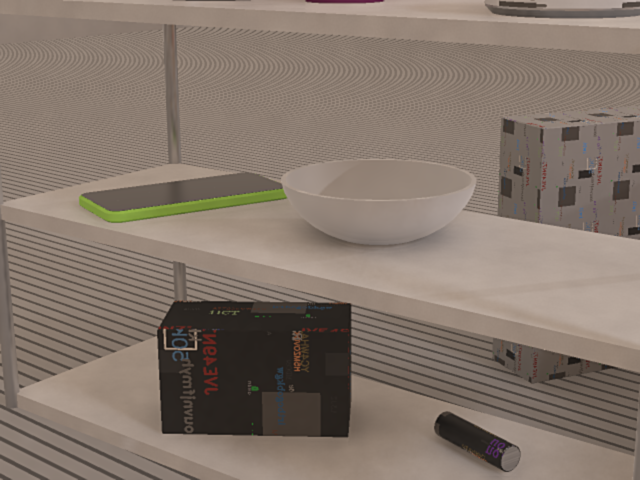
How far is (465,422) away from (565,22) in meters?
0.32

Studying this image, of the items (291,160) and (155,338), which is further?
(291,160)

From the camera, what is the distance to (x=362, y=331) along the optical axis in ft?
3.29

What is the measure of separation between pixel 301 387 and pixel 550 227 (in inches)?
7.81

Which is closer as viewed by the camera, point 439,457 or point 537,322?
point 537,322

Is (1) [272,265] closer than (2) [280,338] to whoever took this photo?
Yes

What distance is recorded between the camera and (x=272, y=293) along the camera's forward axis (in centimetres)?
110.9

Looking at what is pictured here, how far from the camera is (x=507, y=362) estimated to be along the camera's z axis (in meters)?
0.91

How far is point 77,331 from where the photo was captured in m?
1.01

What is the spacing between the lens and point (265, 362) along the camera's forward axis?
75.6 centimetres

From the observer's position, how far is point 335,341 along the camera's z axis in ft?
2.46

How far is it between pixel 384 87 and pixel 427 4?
75.02 inches

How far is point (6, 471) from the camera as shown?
0.75 m

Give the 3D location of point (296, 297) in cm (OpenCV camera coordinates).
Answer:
(-2.3, 5.6, 109.7)

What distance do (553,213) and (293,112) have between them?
4.568 ft

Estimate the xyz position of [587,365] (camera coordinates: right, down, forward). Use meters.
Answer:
(0.216, 0.101, 0.902)

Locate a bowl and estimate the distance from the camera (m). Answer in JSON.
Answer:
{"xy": [378, 185], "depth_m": 0.767}

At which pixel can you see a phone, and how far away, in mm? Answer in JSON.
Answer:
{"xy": [181, 197], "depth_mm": 788}

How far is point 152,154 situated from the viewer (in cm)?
180.1
